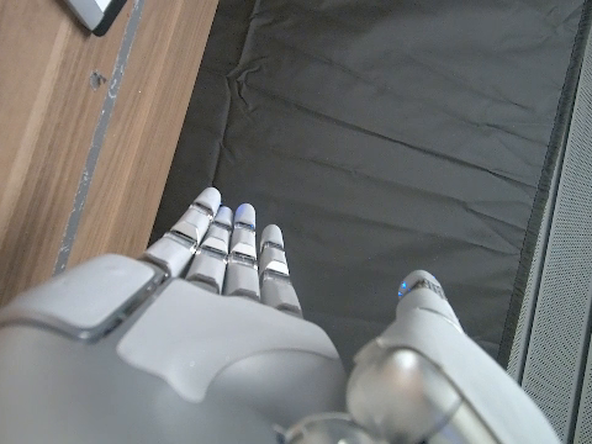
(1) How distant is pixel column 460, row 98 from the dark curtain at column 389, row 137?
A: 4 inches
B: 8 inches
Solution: B
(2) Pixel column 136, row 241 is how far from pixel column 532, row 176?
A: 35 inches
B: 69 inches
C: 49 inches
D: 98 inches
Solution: A
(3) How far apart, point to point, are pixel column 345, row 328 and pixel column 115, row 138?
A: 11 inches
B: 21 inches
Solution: B
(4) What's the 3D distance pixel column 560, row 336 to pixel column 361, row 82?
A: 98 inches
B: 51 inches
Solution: B
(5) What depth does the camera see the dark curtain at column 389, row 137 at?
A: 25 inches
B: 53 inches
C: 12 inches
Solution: A
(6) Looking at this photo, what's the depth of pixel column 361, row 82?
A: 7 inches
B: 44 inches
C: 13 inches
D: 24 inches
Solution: D
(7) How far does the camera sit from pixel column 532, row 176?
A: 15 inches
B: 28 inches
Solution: B
